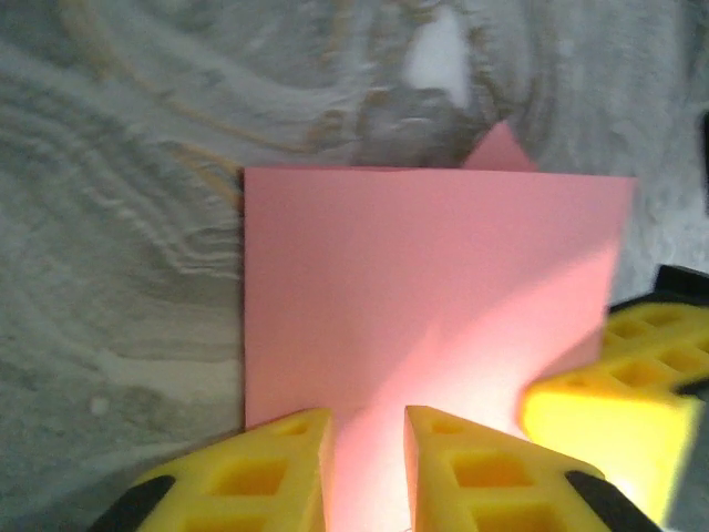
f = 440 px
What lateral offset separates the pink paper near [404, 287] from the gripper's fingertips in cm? That's 0.8 centimeters to the right.
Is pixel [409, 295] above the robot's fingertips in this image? Yes.
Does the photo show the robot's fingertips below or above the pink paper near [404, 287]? In the photo, the robot's fingertips are below the pink paper near [404, 287].
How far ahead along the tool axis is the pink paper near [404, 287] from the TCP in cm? 1.3 centimeters more.
